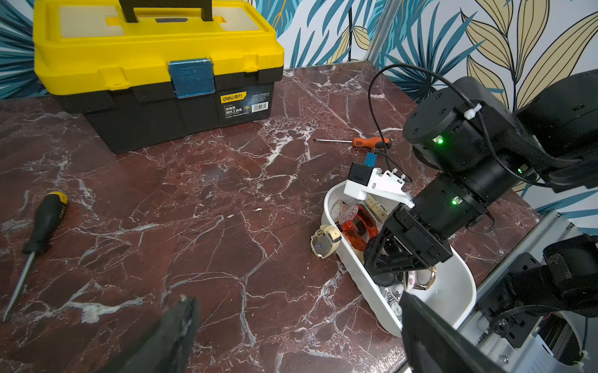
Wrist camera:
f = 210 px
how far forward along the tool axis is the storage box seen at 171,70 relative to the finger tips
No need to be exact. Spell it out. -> Thirty centimetres
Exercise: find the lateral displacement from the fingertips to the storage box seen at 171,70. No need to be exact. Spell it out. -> Left by twenty centimetres
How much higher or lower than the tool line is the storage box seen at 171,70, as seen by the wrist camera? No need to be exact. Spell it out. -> Up by nine centimetres
